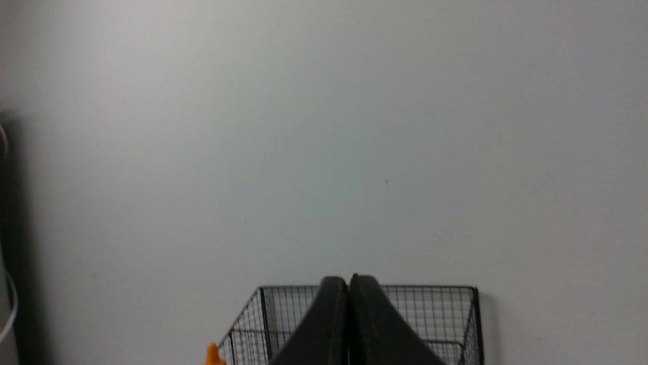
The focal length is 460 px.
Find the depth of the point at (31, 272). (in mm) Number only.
624

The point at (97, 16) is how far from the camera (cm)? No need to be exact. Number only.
54

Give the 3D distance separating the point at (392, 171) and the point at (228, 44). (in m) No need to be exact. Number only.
0.22

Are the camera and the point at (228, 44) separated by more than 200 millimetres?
Yes.

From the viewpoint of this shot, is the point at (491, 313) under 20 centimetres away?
No.

